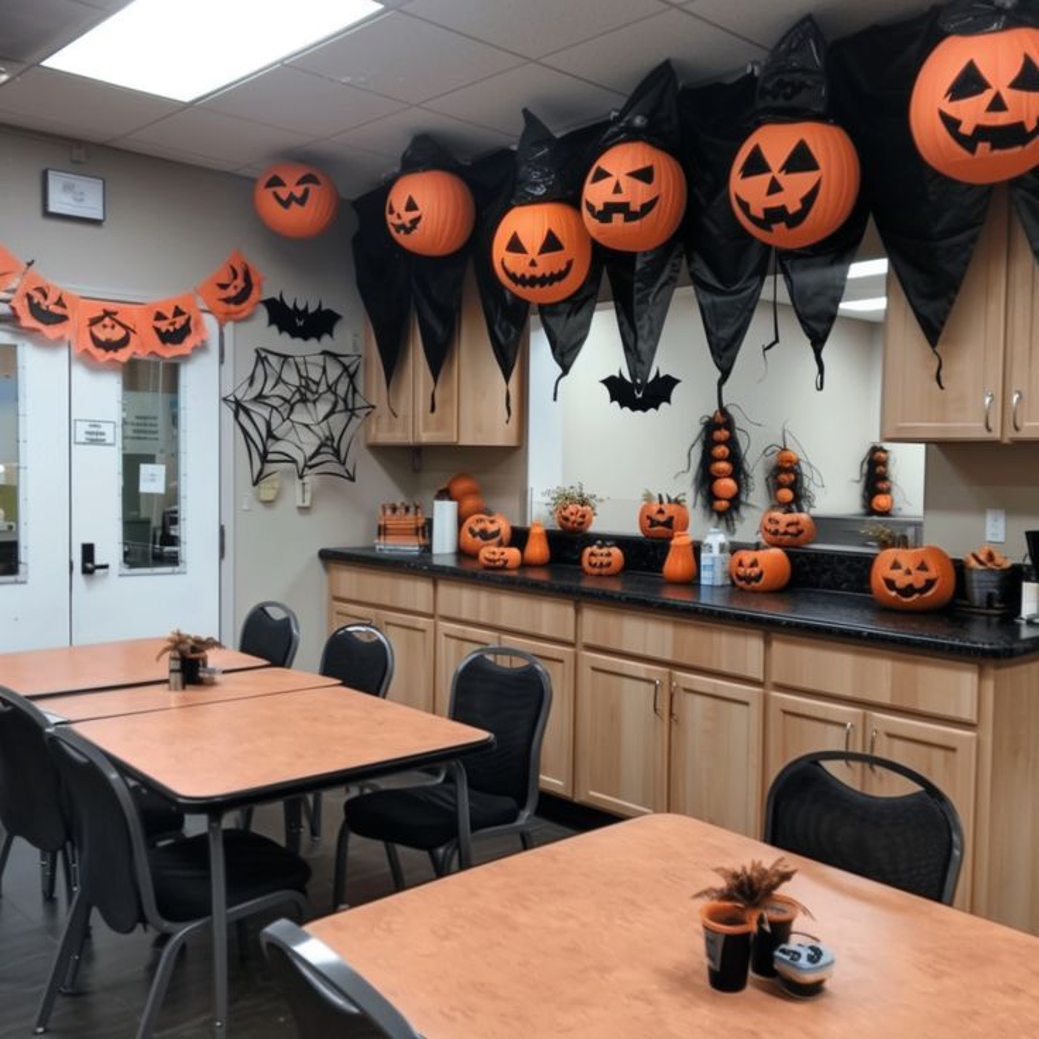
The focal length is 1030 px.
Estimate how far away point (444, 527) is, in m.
5.148
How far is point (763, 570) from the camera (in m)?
3.865
